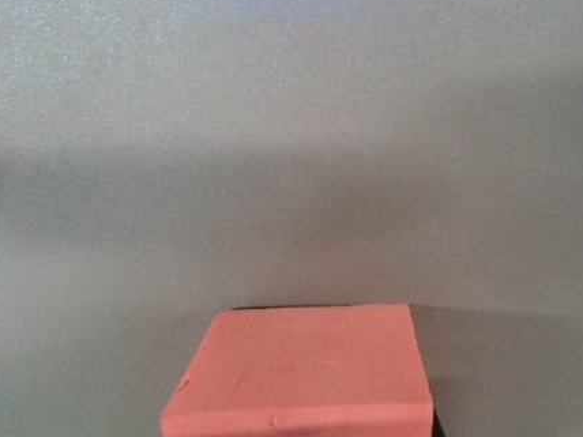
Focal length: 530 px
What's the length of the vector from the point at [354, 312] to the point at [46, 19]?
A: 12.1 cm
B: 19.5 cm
A
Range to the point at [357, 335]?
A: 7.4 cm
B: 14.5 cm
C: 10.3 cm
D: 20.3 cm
B
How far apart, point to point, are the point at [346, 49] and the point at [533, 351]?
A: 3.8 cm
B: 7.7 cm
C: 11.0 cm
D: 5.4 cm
C
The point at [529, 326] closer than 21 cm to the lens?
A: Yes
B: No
A
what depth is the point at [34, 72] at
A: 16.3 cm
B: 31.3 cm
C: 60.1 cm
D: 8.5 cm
A
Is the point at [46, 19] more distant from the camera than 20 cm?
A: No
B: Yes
A
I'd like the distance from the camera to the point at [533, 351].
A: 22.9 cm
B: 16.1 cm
B
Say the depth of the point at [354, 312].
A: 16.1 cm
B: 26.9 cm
A
